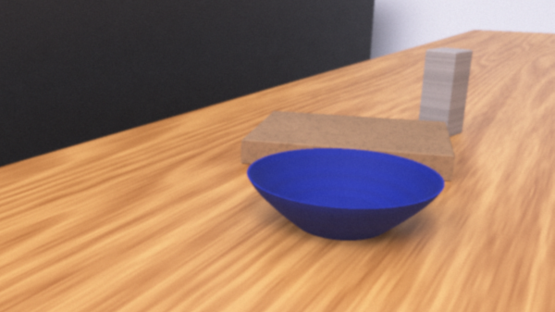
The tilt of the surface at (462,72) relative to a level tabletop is 90°.
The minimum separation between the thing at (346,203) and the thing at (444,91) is 148 mm.
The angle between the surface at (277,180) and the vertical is 44°.
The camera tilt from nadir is 74°.
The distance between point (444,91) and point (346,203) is 181 mm.
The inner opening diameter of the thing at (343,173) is 88 mm.
